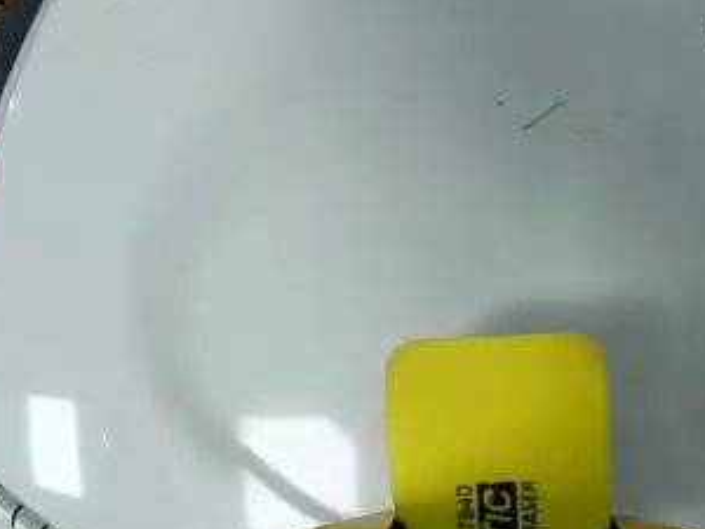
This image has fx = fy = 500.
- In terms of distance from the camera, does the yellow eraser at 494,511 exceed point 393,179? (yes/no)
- no
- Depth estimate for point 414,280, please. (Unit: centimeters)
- 15.2 cm
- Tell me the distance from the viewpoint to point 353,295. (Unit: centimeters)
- 15.8 cm
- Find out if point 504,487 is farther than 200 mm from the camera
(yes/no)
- no
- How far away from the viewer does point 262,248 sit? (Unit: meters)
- 0.173 m
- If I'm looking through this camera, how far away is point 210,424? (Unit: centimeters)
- 16.6 cm
